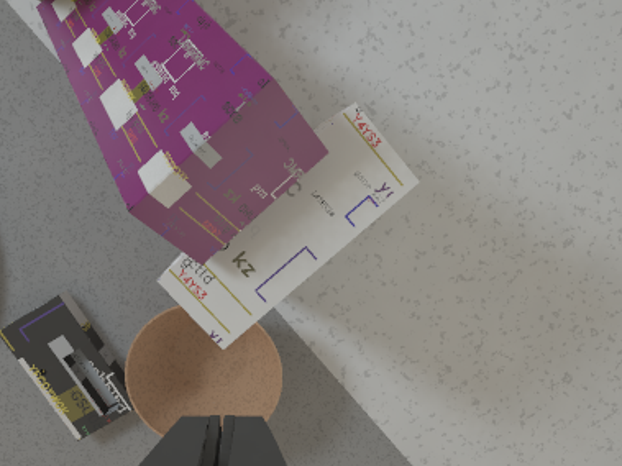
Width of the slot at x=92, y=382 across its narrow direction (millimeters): 13
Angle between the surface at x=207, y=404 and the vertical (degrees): 32
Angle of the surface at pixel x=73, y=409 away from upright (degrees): 90
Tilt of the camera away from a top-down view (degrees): 9
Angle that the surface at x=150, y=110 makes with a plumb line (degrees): 39
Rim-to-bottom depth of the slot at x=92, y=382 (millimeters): 11
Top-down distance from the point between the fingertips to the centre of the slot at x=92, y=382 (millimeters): 136
